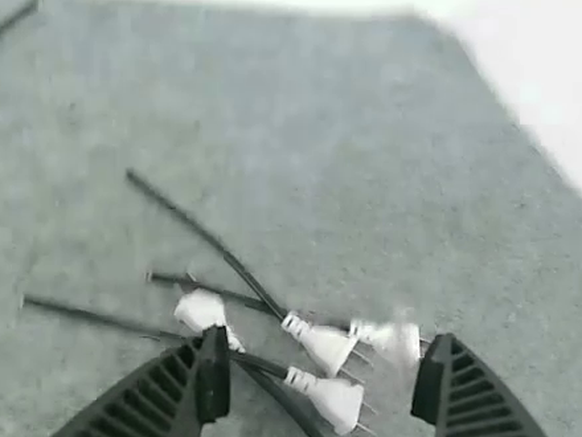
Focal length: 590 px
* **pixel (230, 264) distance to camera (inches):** 13.0
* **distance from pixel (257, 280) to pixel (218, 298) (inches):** 1.3
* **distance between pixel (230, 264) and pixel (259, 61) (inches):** 7.9
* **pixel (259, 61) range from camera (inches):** 18.4
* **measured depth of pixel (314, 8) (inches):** 21.6
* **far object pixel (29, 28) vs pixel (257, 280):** pixel (29, 28)
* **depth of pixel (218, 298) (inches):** 12.0
